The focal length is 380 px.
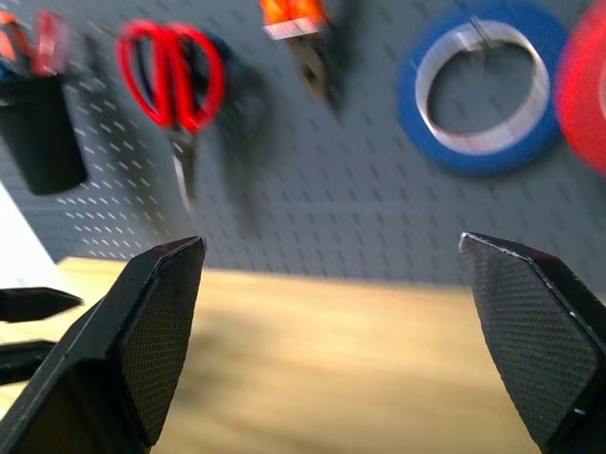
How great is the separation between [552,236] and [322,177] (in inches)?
7.97

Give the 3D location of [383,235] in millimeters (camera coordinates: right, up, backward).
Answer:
(86, -9, -377)

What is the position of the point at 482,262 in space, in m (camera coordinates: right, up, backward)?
(0.046, -0.009, -0.093)

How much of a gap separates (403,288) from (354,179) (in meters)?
0.11

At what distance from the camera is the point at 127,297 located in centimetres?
6.7

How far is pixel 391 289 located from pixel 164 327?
0.31 m

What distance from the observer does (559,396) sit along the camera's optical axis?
2.57 inches

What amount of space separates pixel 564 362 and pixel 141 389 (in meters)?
0.07

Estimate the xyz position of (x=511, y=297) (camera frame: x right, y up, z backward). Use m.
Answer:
(0.046, -0.015, -0.080)

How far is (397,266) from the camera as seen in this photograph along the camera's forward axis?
39.2 cm

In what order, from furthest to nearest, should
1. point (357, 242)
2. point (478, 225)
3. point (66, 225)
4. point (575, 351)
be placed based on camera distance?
point (66, 225)
point (357, 242)
point (478, 225)
point (575, 351)

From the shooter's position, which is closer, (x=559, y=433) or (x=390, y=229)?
(x=559, y=433)

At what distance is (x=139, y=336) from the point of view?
64mm

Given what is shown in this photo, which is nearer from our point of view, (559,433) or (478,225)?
(559,433)

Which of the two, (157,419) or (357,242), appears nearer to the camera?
(157,419)

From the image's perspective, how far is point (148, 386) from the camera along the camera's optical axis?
0.218ft

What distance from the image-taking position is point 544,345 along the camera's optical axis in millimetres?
69

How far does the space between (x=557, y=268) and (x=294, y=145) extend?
29.1 cm

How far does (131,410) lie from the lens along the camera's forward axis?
0.205 ft

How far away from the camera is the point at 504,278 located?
83 mm

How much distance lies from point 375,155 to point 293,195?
0.10 m

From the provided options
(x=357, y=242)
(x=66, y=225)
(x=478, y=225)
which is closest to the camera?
(x=478, y=225)

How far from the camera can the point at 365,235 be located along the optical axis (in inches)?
15.17
